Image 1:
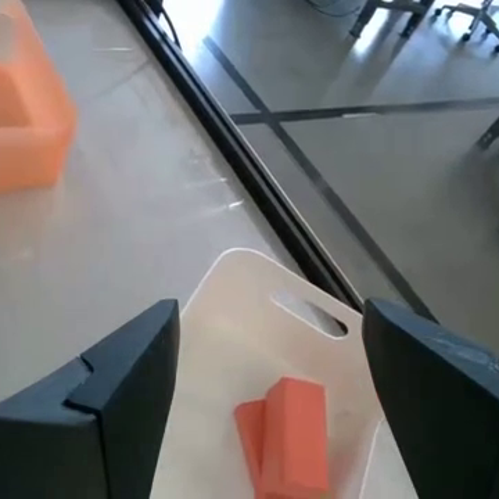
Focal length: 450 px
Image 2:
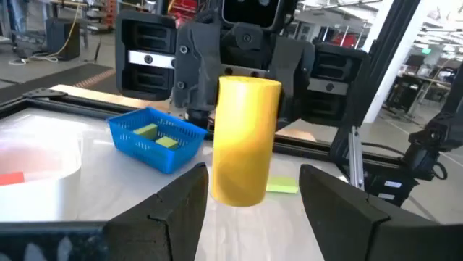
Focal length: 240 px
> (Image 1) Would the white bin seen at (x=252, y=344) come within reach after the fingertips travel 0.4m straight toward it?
Yes
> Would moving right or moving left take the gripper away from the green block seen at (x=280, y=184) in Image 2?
Left
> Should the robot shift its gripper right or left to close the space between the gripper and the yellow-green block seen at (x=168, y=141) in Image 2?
Left
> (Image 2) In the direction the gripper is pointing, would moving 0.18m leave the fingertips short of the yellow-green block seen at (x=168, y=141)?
Yes
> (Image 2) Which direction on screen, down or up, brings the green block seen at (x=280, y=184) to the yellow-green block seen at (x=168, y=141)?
Up
